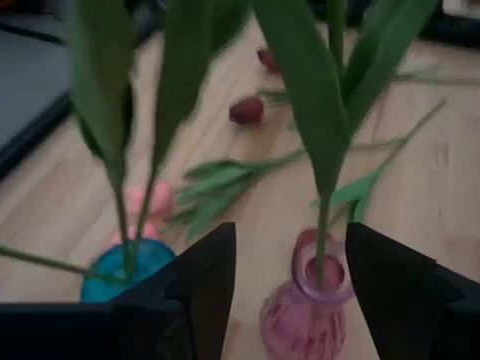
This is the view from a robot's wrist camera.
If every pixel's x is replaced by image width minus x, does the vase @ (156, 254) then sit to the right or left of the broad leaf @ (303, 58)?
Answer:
right
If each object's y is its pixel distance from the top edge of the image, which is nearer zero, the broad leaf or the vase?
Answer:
the broad leaf
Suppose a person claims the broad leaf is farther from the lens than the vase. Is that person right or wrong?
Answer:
wrong
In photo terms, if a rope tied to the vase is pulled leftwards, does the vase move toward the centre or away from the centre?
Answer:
away from the centre
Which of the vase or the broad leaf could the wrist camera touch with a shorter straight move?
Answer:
the broad leaf
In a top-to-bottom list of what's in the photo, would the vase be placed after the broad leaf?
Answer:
yes
